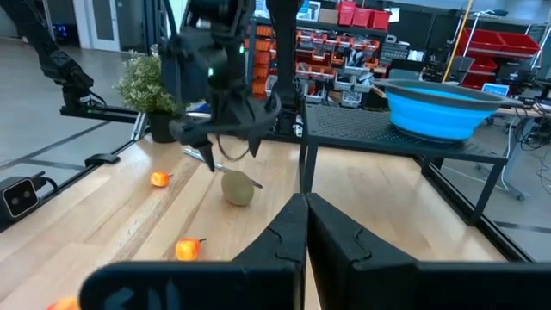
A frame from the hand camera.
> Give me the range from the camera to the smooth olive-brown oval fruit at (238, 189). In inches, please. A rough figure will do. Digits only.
18
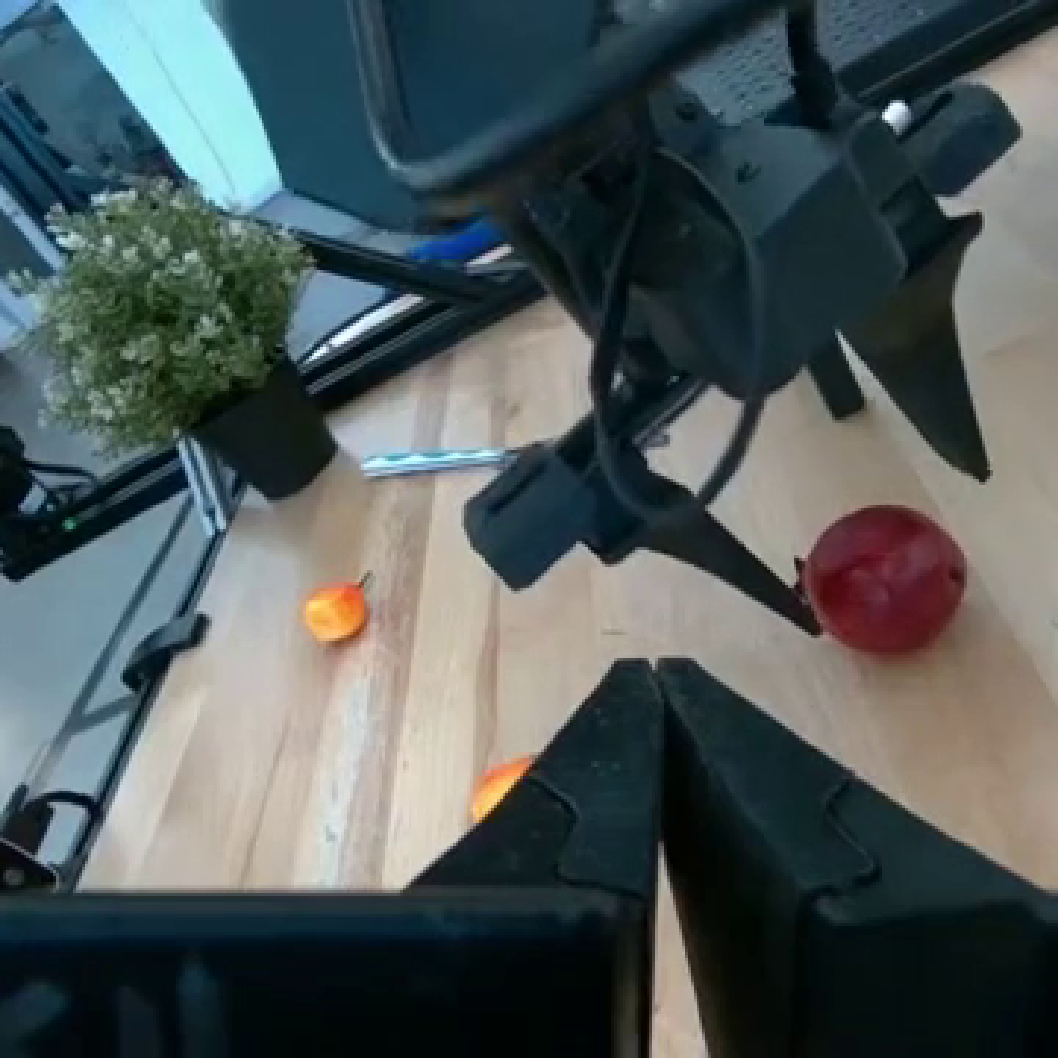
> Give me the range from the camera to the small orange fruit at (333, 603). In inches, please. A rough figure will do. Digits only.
19
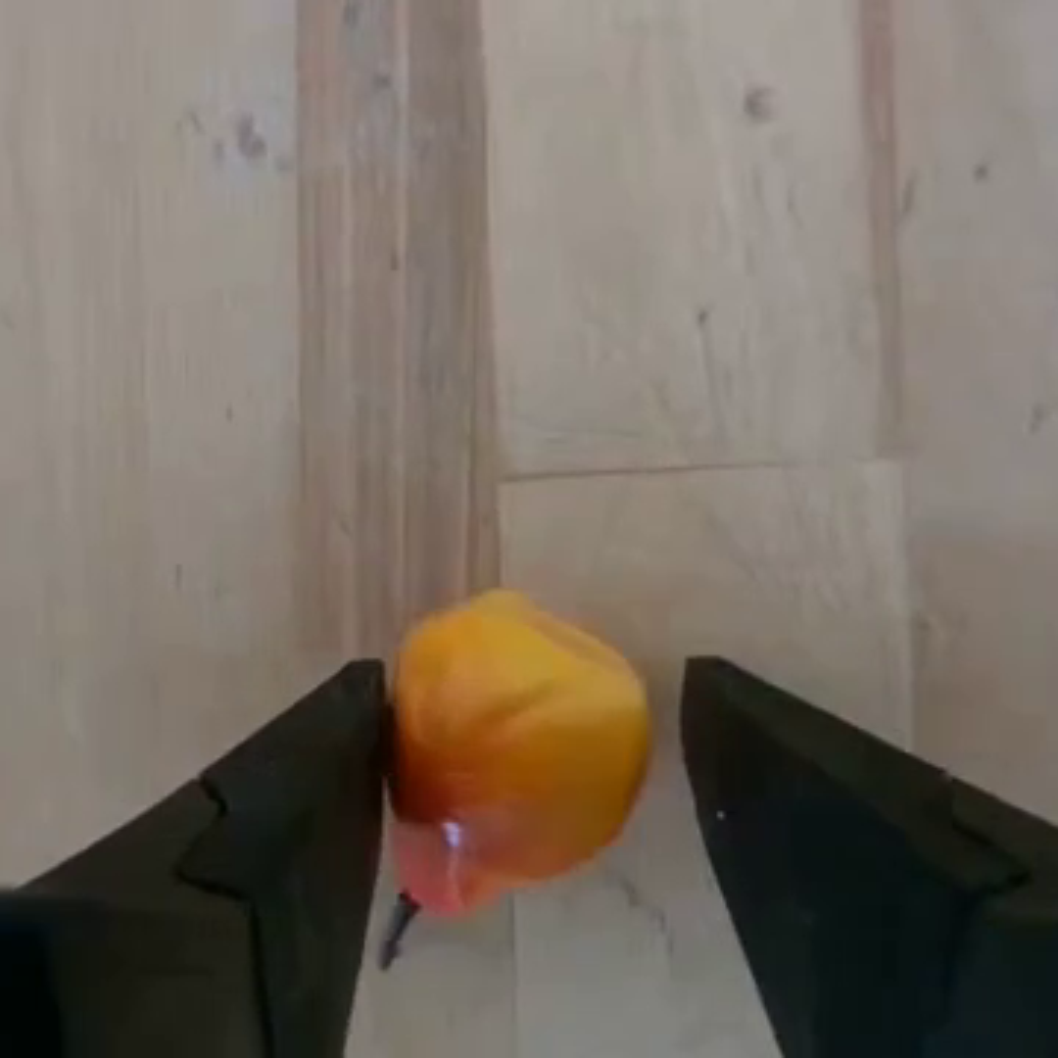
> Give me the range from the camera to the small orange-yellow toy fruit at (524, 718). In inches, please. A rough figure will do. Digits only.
4
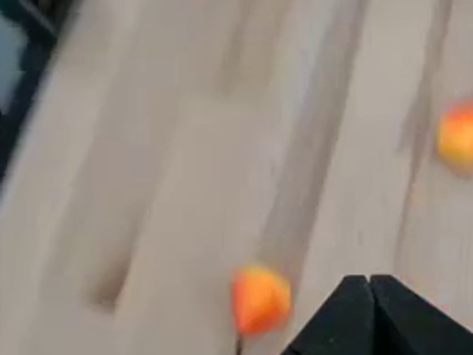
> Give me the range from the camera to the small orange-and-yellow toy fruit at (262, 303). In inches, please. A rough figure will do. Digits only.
11
